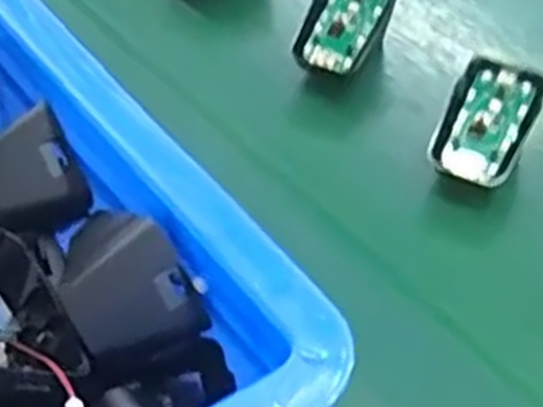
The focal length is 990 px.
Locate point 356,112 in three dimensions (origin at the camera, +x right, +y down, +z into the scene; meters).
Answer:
(0.049, -0.052, 0.586)

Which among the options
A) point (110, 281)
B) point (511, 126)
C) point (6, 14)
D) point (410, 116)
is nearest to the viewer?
point (110, 281)

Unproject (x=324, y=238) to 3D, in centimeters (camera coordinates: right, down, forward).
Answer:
(3.0, 2.0, 55.9)

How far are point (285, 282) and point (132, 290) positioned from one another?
56 mm

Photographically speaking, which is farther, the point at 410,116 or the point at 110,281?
the point at 410,116

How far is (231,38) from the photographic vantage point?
2.066 ft

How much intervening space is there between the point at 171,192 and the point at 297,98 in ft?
0.925

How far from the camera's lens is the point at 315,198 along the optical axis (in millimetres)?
567

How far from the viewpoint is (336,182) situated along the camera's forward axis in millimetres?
569

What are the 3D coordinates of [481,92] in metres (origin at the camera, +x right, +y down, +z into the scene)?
(0.111, -0.058, 0.534)

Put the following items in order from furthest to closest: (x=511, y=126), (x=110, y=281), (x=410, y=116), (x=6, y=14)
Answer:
(x=410, y=116), (x=511, y=126), (x=6, y=14), (x=110, y=281)

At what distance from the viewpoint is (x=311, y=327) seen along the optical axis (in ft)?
0.926

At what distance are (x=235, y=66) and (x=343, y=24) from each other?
2.91 inches

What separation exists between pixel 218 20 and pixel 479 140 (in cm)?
20.0

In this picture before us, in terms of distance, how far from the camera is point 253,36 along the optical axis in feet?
2.071

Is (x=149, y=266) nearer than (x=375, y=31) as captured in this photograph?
Yes

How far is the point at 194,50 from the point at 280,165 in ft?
0.331

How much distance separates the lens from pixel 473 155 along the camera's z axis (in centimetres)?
51.6

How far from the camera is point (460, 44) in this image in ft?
2.009

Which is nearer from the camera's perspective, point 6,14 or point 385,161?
point 6,14

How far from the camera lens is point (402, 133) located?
576 millimetres

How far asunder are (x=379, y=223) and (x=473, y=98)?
8.4 cm

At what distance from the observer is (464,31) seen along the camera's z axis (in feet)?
2.039
